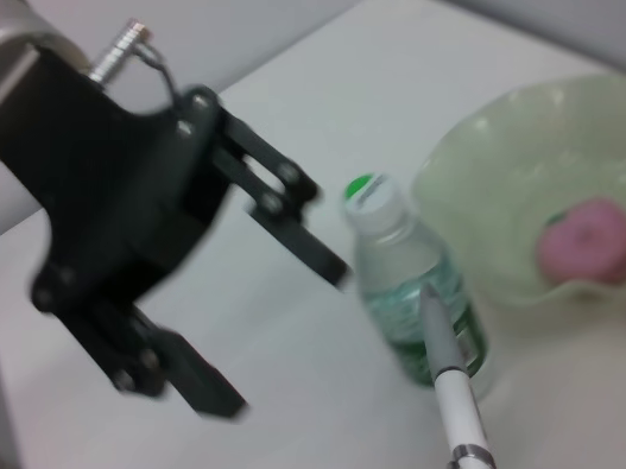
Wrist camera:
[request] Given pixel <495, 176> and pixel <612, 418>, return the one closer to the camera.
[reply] pixel <612, 418>
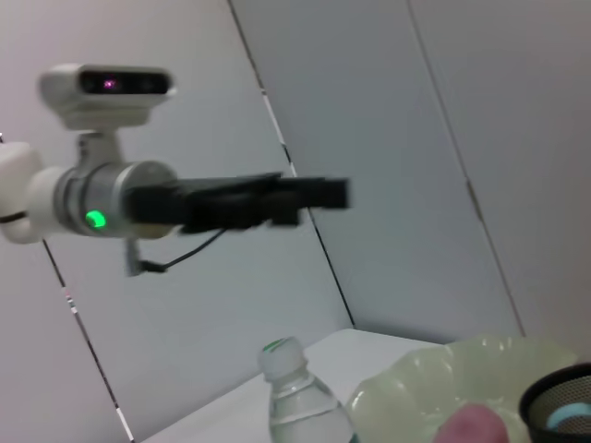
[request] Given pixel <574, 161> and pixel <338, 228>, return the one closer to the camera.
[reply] pixel <574, 161>
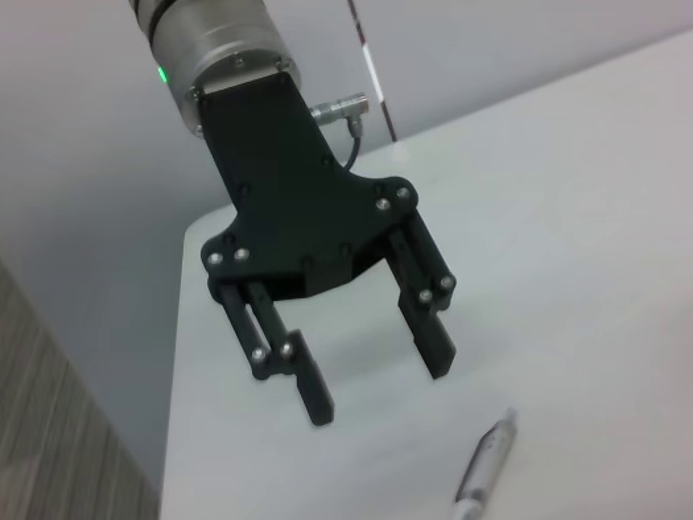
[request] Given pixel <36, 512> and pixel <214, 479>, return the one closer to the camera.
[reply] pixel <214, 479>
